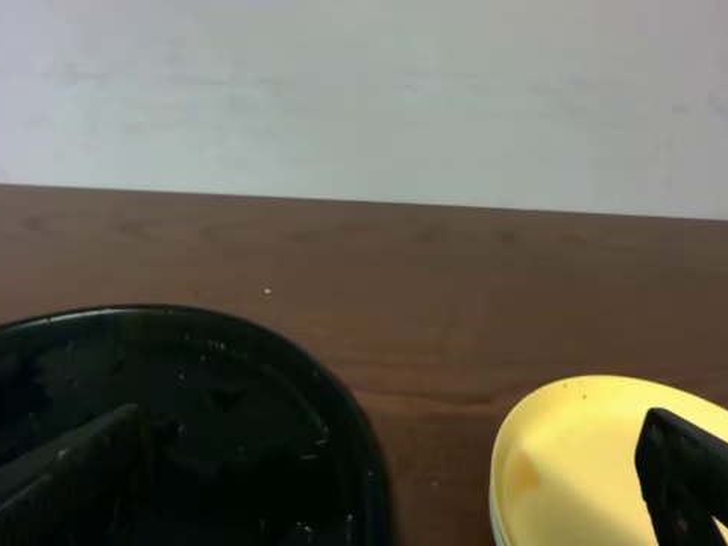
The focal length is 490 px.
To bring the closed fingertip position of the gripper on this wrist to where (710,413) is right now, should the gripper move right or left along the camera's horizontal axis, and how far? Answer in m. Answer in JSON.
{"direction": "right", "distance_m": 0.196}

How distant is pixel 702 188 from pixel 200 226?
596mm

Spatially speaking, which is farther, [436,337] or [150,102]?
[150,102]

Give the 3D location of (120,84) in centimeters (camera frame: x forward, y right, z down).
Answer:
(57.9, -28.1, -21.9)

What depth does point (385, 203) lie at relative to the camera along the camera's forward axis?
2.011ft

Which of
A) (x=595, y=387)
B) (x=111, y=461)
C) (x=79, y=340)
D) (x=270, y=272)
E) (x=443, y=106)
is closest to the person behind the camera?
(x=111, y=461)

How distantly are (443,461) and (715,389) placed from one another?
0.696 feet

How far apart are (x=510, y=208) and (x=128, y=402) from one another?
18.47 inches

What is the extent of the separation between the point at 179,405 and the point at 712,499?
0.31 metres

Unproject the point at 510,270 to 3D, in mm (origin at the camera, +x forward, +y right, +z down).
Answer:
(479, 145, -2)

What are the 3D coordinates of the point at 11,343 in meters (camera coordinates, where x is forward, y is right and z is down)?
(0.357, -0.248, 0.050)

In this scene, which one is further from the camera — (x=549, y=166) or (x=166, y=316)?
(x=549, y=166)

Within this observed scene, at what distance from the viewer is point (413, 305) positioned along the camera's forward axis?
0.43m

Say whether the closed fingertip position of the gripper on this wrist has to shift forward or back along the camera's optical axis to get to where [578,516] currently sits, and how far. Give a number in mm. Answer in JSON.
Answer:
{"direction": "forward", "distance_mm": 154}

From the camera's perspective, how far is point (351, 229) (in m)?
0.55

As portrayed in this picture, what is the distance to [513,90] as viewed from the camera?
539 millimetres

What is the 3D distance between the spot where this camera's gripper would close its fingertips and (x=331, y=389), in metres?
0.23

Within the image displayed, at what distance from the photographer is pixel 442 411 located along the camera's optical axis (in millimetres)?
321

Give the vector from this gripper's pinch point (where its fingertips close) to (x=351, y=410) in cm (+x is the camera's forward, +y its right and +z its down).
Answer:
(21.1, -1.2, 5.0)

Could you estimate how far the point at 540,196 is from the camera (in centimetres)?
59.7

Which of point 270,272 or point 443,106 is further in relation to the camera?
point 443,106

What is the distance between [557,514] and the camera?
24.9cm

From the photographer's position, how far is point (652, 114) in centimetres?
53.8

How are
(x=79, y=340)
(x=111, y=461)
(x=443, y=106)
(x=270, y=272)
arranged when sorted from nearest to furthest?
(x=111, y=461) → (x=79, y=340) → (x=270, y=272) → (x=443, y=106)

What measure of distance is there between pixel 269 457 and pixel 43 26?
1.817 feet

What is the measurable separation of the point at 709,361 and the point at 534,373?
0.466ft

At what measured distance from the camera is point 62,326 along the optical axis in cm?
36.8
